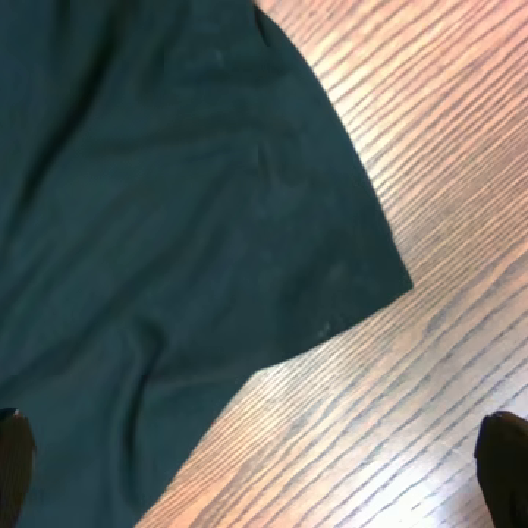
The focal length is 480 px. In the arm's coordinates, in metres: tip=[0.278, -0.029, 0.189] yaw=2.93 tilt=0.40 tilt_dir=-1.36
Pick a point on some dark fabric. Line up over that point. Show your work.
Dark fabric: pixel (90, 233)
Going straight down, the gripper lands at: (310, 298)
Gap right in the image ≈ -0.145 m
Gap up in the image ≈ 0.038 m
Image right, in the arm's axes = (cos(yaw), sin(yaw)) = (cos(2.93), sin(2.93)) = (-0.978, 0.210)
Image up, in the arm's axes = (-sin(yaw), cos(yaw)) = (-0.210, -0.978)
Move = gap right × image right + gap up × image up = -0.145 × (-0.978, 0.210) + 0.038 × (-0.210, -0.978) = (0.134, -0.068) m
New position = tip + move = (0.278, -0.029) + (0.134, -0.068) = (0.412, -0.097) m
Length of the move = √(0.134² + (-0.068)²) = 0.150 m
Lined up before the move (within 0.02 m)? 0.150 ≥ 0.02, so no
